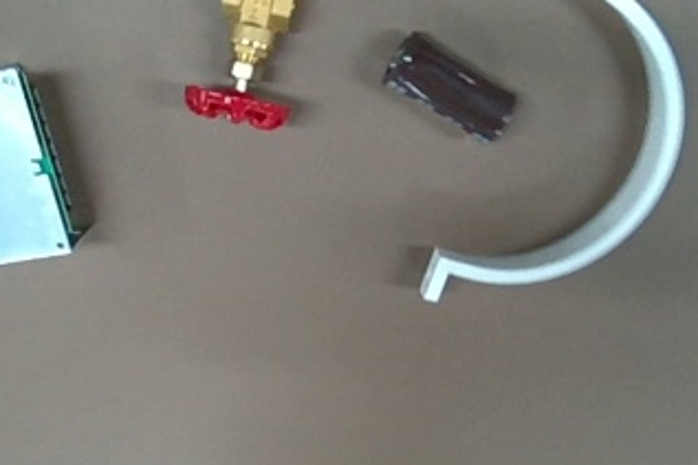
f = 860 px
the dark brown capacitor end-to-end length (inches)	2.5
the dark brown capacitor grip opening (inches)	1.1
